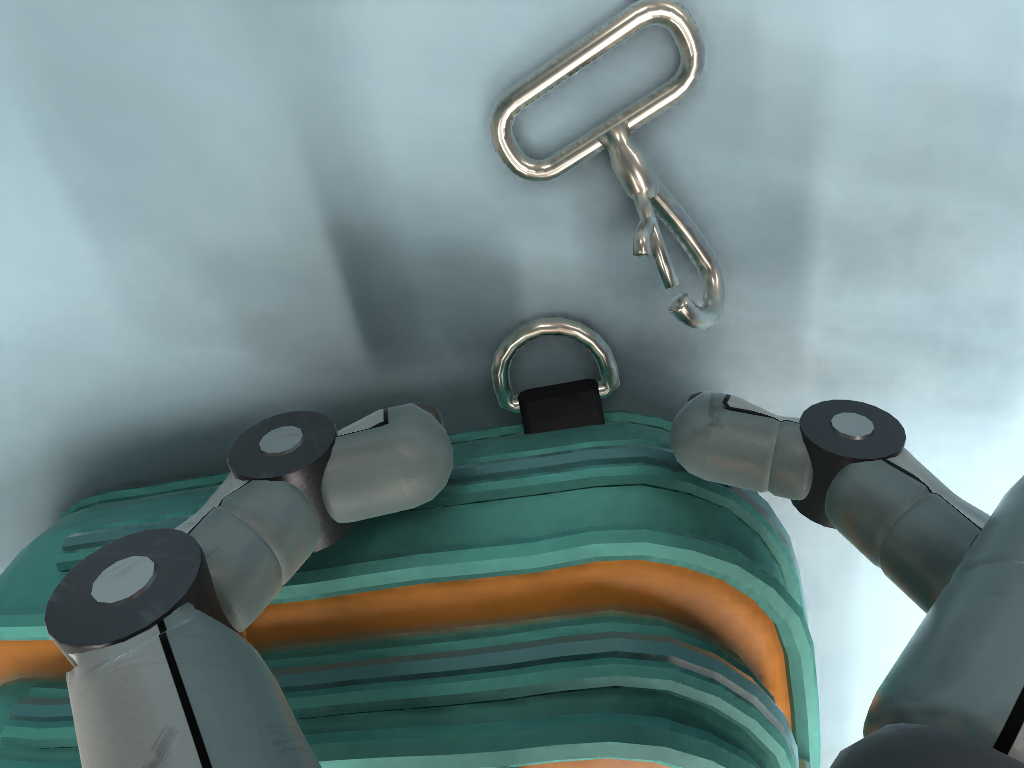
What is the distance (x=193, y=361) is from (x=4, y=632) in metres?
0.058

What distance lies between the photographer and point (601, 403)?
0.132m

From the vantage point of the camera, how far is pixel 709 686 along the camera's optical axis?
10.0 centimetres

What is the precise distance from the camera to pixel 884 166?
0.356 ft

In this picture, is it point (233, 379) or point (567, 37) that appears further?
point (233, 379)

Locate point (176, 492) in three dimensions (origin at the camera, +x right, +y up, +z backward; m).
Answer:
(-0.073, -0.024, -0.148)

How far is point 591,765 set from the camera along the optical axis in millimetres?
97

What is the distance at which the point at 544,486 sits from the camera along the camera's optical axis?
11.4cm

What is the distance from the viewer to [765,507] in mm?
120

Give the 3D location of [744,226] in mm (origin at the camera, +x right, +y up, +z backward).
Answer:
(40, 27, -115)

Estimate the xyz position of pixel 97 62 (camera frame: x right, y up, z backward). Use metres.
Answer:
(-0.065, 0.051, -0.107)

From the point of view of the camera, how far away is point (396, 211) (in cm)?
11.7

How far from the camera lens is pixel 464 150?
11.1 cm

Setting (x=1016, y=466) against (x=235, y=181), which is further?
(x=1016, y=466)

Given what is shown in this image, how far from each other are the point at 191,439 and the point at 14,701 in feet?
0.183

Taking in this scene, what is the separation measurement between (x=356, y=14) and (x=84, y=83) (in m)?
0.047

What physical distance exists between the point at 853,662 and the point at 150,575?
0.557 ft

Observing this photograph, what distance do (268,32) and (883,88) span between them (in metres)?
0.094

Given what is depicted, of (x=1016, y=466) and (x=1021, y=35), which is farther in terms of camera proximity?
(x=1016, y=466)

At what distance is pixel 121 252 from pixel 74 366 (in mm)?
31

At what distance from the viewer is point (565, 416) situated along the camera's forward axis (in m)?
0.131
